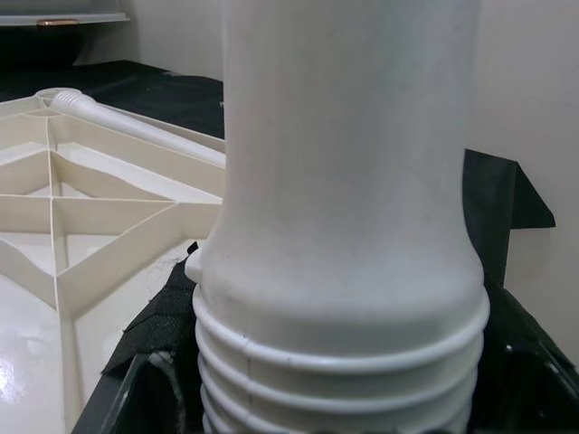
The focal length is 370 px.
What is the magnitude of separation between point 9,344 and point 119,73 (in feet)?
2.29

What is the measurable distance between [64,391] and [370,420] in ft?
0.56

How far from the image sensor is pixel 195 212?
0.31m

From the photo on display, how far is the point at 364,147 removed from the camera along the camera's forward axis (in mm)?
56

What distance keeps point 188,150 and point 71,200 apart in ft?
0.43

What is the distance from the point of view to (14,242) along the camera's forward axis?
0.27m

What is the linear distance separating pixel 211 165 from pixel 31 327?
212 mm

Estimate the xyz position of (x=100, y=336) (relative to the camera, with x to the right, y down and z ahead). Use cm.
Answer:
(-11.7, 7.4, 22.2)

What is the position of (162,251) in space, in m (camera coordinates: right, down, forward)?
(-0.104, 0.029, 0.294)

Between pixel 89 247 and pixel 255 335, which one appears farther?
pixel 89 247

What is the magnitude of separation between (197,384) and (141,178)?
13.76 inches

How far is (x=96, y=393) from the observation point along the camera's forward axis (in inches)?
2.20

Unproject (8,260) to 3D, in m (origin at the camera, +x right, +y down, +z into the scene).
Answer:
(-0.194, 0.031, 0.248)

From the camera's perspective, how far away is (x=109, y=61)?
0.88 metres

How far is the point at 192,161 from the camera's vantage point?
1.255ft

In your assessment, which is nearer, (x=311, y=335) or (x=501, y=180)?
(x=311, y=335)

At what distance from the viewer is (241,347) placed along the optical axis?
56mm

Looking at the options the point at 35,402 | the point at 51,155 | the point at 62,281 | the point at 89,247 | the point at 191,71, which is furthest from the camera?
the point at 191,71

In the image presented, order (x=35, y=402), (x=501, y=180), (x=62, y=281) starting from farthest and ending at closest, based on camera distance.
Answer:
(x=501, y=180) > (x=62, y=281) > (x=35, y=402)

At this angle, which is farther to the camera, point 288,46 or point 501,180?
point 501,180

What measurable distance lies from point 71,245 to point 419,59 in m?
0.30

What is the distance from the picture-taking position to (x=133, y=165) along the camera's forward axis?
1.321 ft

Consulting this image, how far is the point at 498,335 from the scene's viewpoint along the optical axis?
6.4cm
